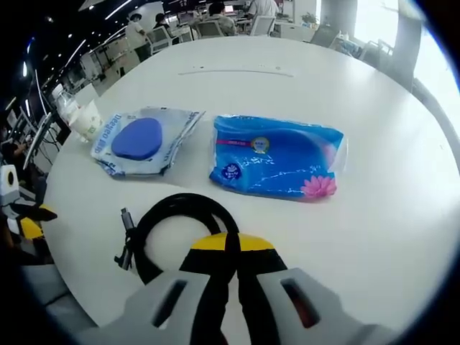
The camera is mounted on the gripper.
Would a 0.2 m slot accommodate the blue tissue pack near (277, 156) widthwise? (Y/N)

Y

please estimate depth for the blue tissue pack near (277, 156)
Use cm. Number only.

14.8

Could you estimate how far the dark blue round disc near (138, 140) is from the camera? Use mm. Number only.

188

